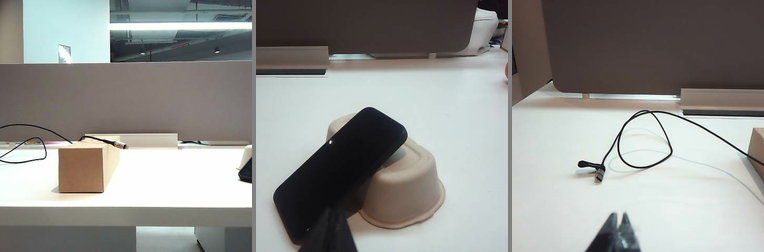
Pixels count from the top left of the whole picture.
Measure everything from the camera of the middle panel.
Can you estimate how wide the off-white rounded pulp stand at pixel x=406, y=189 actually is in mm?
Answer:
96 millimetres
